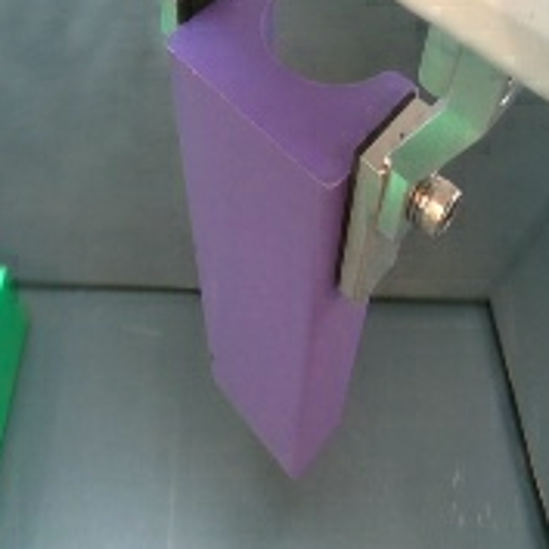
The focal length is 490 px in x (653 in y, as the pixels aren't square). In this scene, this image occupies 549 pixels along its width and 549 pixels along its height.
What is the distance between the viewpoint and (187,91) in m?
0.13

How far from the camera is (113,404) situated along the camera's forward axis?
1.127 ft

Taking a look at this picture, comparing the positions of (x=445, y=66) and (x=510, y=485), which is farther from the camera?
(x=510, y=485)

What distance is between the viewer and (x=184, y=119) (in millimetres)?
138

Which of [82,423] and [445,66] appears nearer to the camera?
[445,66]

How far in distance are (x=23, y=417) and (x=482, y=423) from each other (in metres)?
0.33

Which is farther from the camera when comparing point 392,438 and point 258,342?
point 392,438

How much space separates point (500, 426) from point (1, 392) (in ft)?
1.17

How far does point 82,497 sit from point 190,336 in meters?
0.11

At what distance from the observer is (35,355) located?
355mm

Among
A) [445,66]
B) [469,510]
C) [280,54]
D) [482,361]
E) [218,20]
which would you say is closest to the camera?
[445,66]

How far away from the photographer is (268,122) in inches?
4.55

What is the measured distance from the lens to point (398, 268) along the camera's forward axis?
392 mm

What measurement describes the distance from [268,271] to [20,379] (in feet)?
0.90

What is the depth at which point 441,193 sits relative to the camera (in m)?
0.10

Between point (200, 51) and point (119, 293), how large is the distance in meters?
0.28

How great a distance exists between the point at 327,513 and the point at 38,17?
1.088 ft

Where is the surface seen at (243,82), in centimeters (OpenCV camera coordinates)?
(-0.8, -3.6, 12.1)

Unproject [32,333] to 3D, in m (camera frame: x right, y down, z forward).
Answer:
(-0.185, 0.034, 0.363)

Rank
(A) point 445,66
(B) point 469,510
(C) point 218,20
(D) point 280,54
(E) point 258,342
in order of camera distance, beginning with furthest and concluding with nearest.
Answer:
(D) point 280,54 > (B) point 469,510 > (E) point 258,342 > (C) point 218,20 > (A) point 445,66

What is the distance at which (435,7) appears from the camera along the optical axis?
0.08 metres

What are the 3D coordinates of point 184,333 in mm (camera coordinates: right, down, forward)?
(-70, 34, 375)

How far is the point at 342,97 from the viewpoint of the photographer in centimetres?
11.9
